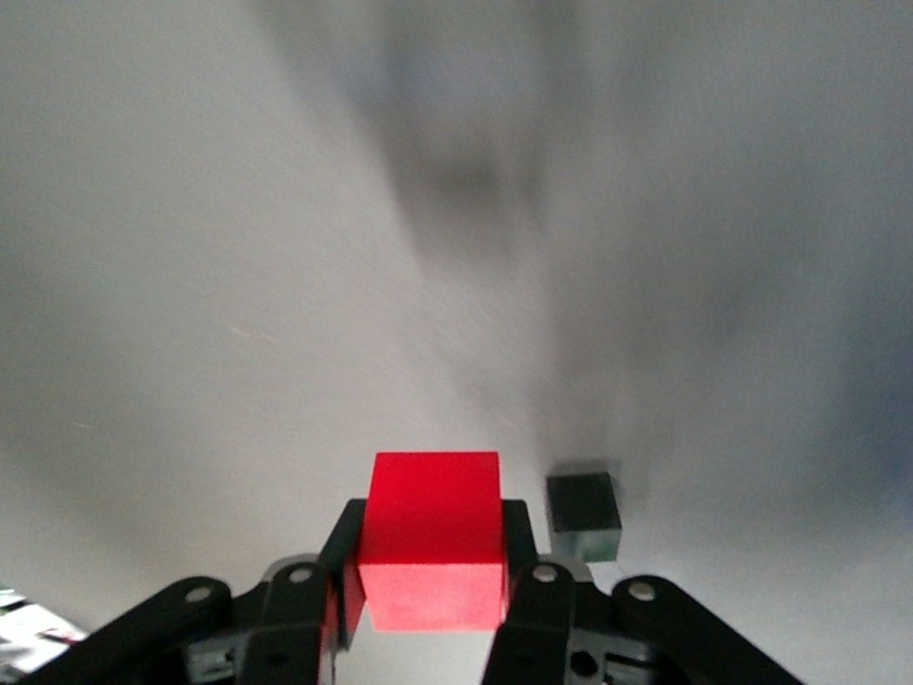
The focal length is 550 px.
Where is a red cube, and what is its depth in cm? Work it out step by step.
Position in the image: (434, 537)
Endpoints: (432, 453), (432, 631)
Size in the image = 631 - 453 = 178 px
Real size ~ 4.8 cm
Distance = focal length * real size / size in the image = 550 * 4.8 / 178 = 14.8 cm
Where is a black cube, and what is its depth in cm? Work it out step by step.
Position in the image: (587, 515)
Endpoints: (551, 521), (617, 515)
Size in the image = sqrt((617 - 551)**2 + (521 - 515)**2) = 66 px
Real size ~ 3.5 cm
Distance = focal length * real size / size in the image = 550 * 3.5 / 66 = 29.2 cm
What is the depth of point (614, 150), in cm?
18.5
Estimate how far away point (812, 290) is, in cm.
22.4
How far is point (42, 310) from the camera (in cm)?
21.6
